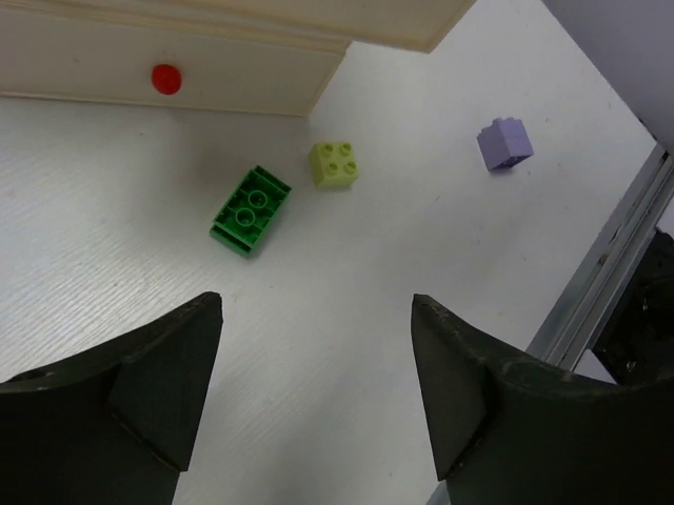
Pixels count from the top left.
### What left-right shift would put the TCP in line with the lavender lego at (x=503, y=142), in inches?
Estimate: 6.7 inches to the right.

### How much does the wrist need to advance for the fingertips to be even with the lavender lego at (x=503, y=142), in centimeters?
The lavender lego at (x=503, y=142): 25.1 centimeters.

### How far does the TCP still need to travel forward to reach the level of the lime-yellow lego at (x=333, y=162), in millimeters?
Close to 180 millimeters.

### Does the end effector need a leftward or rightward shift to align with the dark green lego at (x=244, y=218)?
Should be left.

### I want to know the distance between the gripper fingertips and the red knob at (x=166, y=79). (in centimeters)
I'd put it at 20.5 centimeters.

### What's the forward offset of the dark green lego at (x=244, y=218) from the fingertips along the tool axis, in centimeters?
Around 12.1 centimeters to go.

